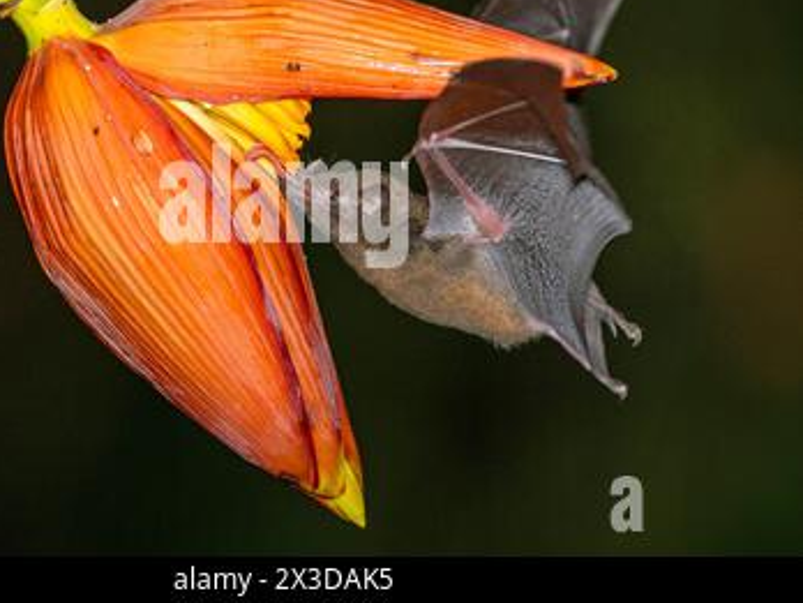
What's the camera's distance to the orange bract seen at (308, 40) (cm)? 51.5 centimeters.
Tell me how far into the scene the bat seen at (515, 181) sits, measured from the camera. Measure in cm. 53.4 centimeters.
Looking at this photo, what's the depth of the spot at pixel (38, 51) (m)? 0.530 meters.
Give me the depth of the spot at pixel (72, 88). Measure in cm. 52.5 centimeters.
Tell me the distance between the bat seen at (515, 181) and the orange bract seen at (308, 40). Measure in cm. 6.2 centimeters.
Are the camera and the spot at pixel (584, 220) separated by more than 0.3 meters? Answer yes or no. Yes.
